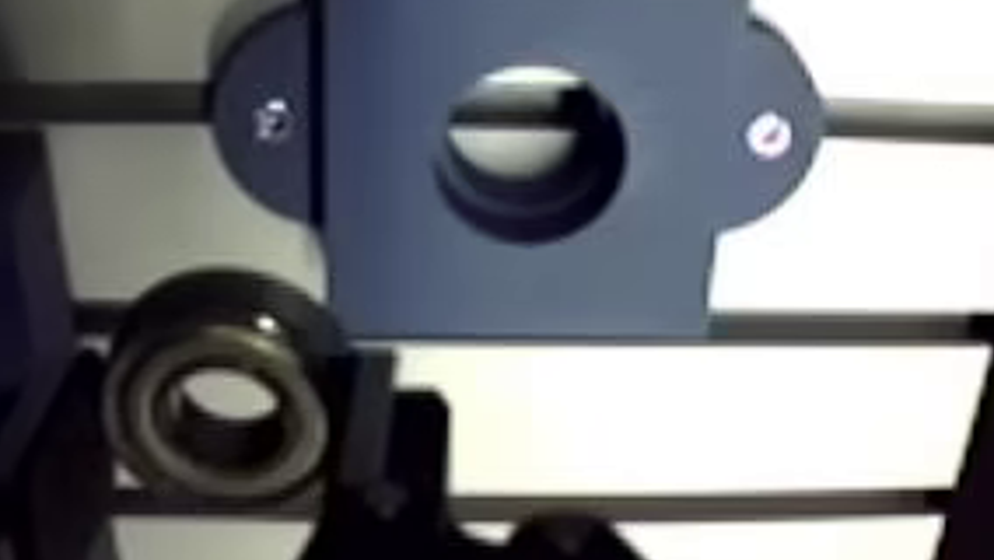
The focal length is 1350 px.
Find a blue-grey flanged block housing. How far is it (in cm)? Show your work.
Pixel: (568, 250)
Opposite edges: (218, 128), (816, 137)
Size in pixels = √((816 - 218)² + (137 - 128)²) = 598 px
Actual size ≈ 11.6 cm
Distance from the camera = focal length × actual size / size in pixels = 1350 × 11.6 / 598 = 26.2 cm
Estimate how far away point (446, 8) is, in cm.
22.9
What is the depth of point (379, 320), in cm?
25.7
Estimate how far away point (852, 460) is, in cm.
30.8
